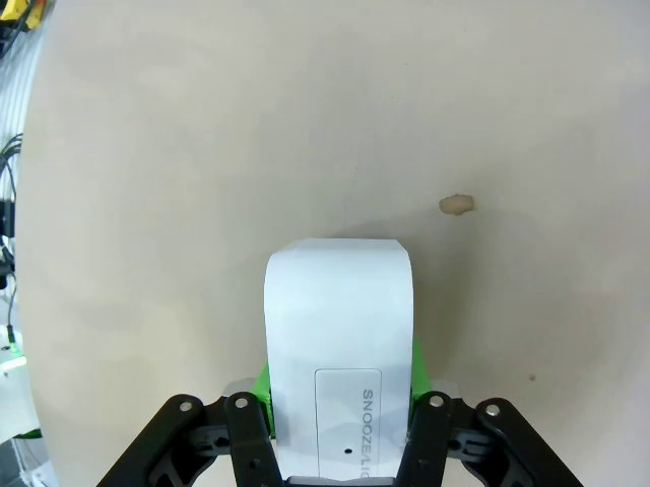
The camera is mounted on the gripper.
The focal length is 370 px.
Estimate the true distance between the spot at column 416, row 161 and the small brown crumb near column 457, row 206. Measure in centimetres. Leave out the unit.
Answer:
2.8
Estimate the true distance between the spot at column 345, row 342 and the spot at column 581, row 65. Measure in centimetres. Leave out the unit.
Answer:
17.3
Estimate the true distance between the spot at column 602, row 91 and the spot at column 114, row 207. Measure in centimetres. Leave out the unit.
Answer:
29.2
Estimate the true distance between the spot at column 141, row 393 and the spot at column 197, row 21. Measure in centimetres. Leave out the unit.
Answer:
25.2
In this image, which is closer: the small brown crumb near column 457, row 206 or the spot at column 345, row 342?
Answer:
spot at column 345, row 342
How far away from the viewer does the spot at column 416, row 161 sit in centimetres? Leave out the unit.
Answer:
16.4
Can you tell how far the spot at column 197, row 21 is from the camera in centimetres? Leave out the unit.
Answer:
18.2
